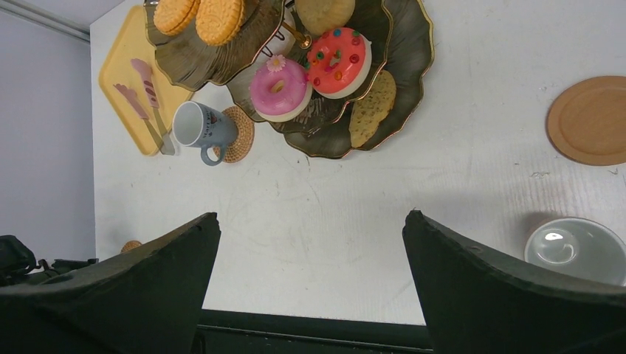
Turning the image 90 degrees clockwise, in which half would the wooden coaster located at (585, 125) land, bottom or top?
bottom
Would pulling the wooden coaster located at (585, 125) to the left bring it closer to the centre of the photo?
yes
